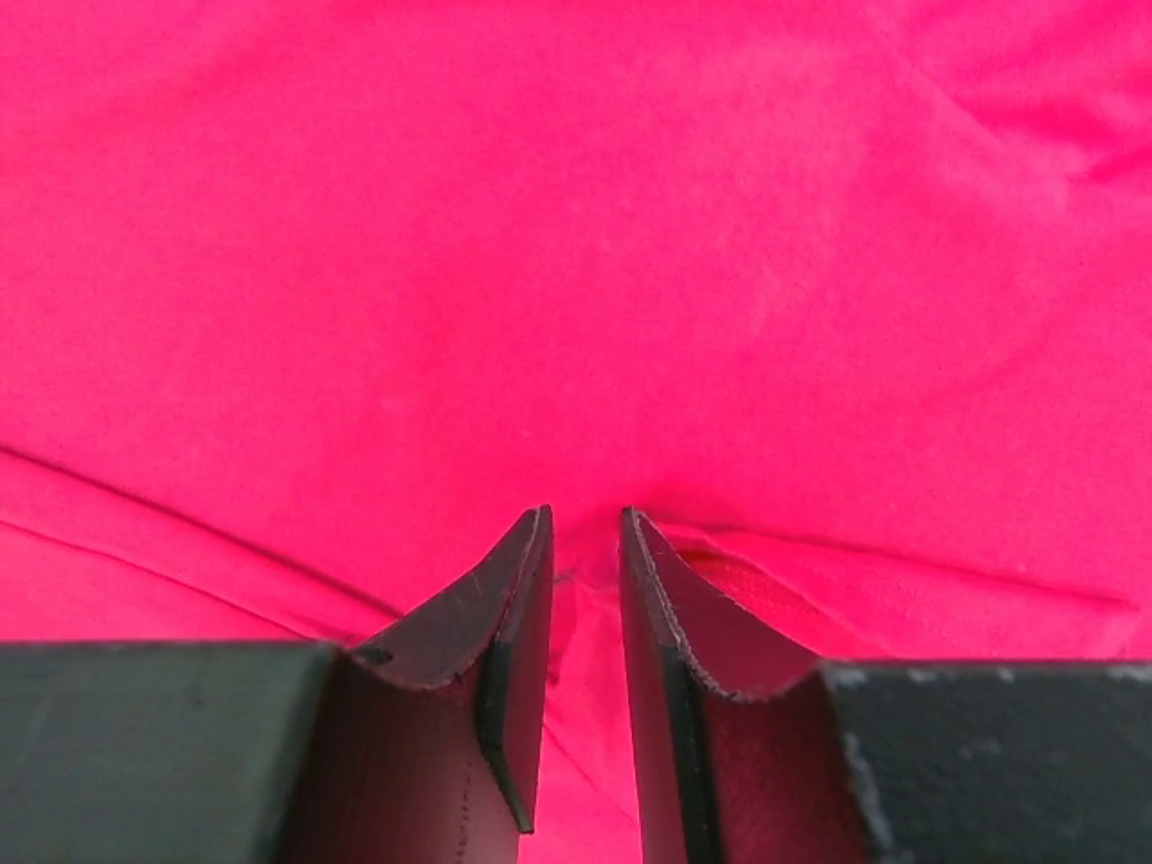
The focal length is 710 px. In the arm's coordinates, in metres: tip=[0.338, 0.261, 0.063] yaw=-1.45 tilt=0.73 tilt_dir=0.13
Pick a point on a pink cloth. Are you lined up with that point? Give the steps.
Pink cloth: at (785, 278)
Going straight down, the gripper lands at: (586, 482)
Error right in the image ~ 0.052 m
Error up in the image ~ 0.055 m
Image right, in the arm's axes = (cos(yaw), sin(yaw)) = (cos(-1.45), sin(-1.45)) = (0.121, -0.993)
Image up, in the arm's axes = (-sin(yaw), cos(yaw)) = (0.993, 0.121)
Move = error right * image right + error up * image up = 0.052 * (0.121, -0.993) + 0.055 * (0.993, 0.121) = (0.061, -0.045) m
New position = tip + move = (0.338, 0.261) + (0.061, -0.045) = (0.399, 0.216) m
Length of the move = sqrt(0.061**2 + (-0.045)**2) = 0.076 m
Lined up (within 0.02 m)? 0.076 >= 0.02, so no
